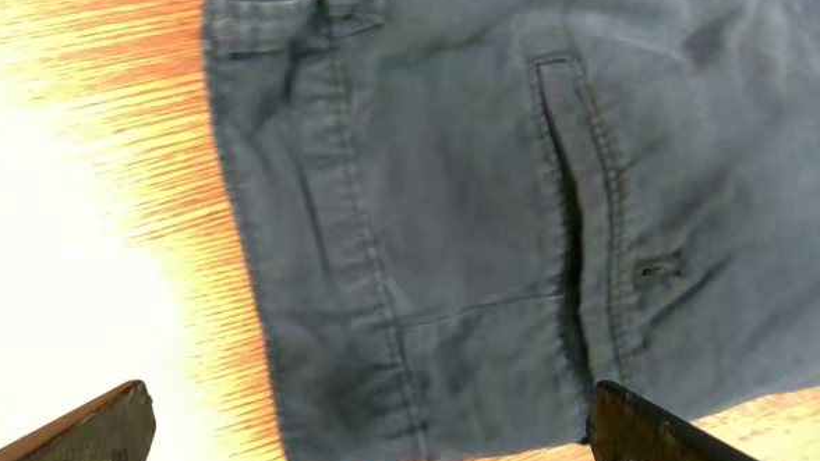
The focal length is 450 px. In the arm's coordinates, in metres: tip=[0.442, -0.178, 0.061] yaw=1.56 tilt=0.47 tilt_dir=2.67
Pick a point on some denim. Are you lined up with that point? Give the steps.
Denim: at (520, 159)
Going straight down, the gripper lands at: (328, 328)
Offset right in the image ≈ 0.075 m
Offset up in the image ≈ 0.064 m
Image right, in the arm's axes = (cos(yaw), sin(yaw)) = (cos(1.56), sin(1.56)) = (0.011, 1.000)
Image up, in the arm's axes = (-sin(yaw), cos(yaw)) = (-1.000, 0.011)
Move = offset right · image right + offset up · image up = 0.075 · (0.011, 1.000) + 0.064 · (-1.000, 0.011) = (-0.063, 0.076) m
New position = tip + move = (0.442, -0.178) + (-0.063, 0.076) = (0.379, -0.102) m
Length of the move = √((-0.063)² + 0.076²) = 0.099 m
Lined up (within 0.02 m)? 0.099 ≥ 0.02, so no
